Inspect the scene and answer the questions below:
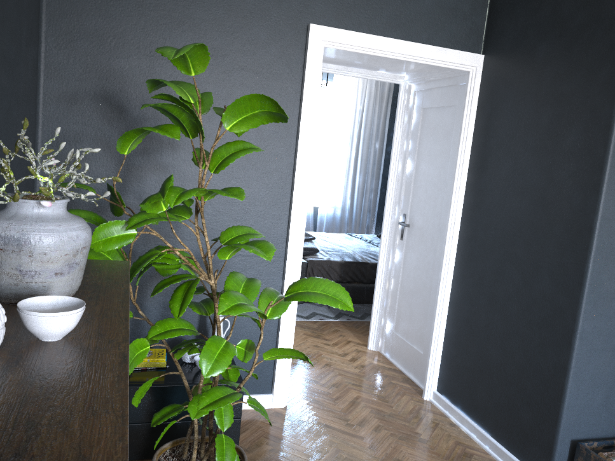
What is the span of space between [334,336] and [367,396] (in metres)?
1.20

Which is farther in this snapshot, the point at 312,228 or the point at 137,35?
the point at 312,228

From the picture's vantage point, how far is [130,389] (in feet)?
8.79

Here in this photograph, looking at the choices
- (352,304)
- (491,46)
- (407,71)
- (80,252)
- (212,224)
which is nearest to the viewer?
(80,252)

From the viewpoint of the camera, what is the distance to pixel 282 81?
3188mm

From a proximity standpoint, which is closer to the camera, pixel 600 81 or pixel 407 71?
pixel 600 81

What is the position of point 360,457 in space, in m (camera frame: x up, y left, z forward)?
(-1.21, -0.28, 2.99)

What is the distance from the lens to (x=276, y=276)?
3.36 m

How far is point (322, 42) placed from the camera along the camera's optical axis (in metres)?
3.20

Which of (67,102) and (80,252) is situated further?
(67,102)

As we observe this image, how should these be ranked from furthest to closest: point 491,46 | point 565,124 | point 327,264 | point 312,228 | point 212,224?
point 312,228, point 327,264, point 491,46, point 212,224, point 565,124

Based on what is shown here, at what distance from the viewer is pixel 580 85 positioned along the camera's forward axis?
2.72m

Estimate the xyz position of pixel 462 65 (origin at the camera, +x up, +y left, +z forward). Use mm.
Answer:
(1015, -953, 3474)

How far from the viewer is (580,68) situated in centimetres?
273

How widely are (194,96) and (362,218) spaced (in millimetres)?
6402

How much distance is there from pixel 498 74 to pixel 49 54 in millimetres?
2473

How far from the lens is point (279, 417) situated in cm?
335

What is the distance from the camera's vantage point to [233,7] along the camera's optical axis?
3.05 metres

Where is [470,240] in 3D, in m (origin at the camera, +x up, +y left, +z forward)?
(-0.06, -1.02, 3.51)

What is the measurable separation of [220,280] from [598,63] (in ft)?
7.34

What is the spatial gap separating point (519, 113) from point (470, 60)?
1.78 ft

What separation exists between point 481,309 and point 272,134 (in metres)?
1.62

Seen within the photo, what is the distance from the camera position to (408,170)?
4397 millimetres
